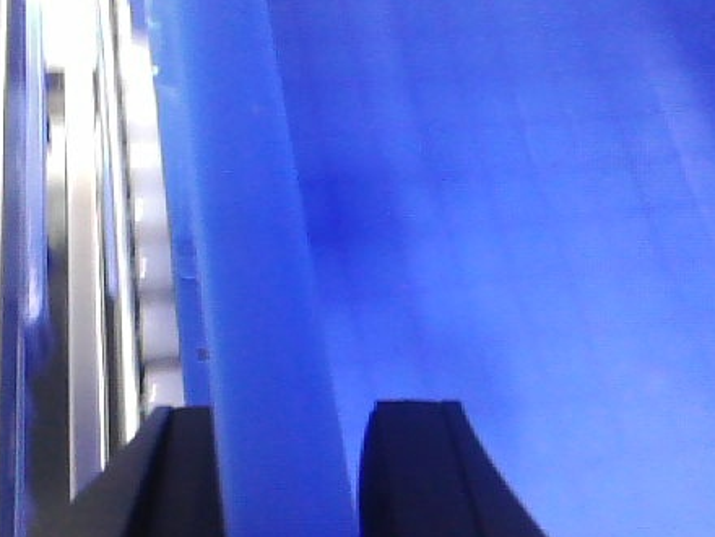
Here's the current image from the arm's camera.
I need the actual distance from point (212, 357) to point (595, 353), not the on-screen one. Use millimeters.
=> Somewhere around 211 mm.
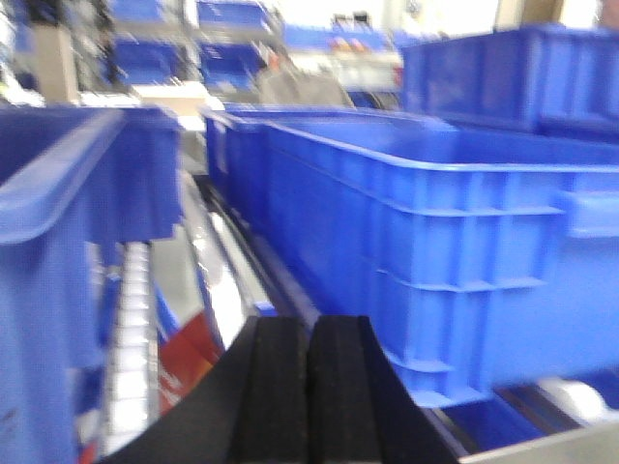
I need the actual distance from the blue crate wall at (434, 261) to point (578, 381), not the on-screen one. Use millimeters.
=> Somewhere around 195 mm.
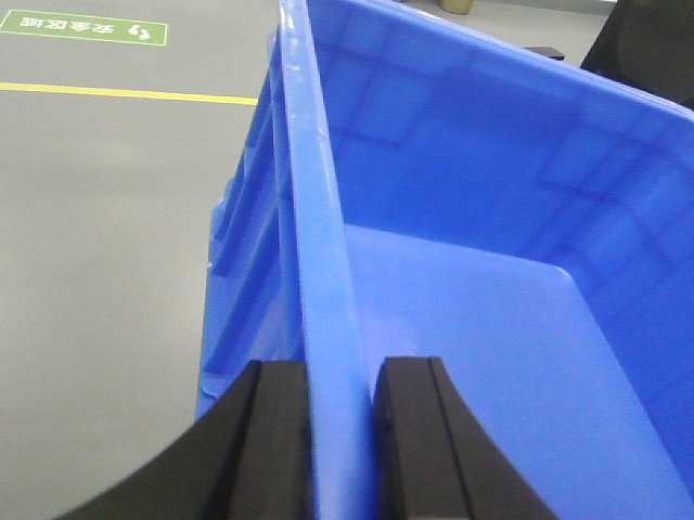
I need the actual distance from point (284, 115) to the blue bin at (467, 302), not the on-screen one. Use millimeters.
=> Somewhere around 269 mm.
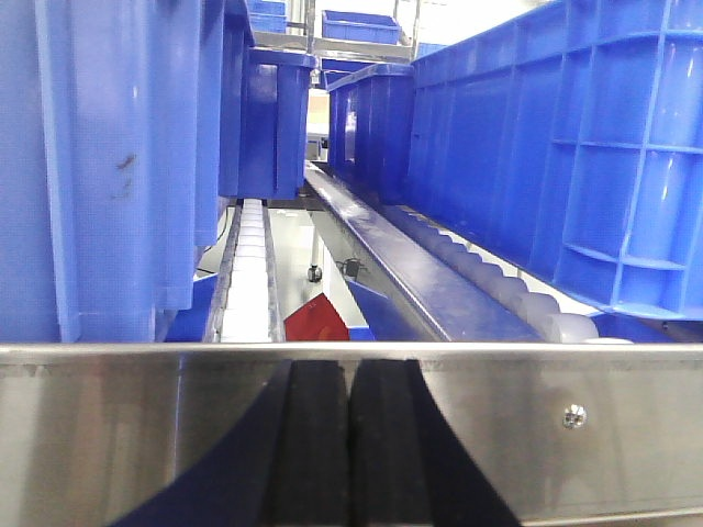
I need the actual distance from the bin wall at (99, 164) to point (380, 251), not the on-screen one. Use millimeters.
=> Somewhere around 266 mm.
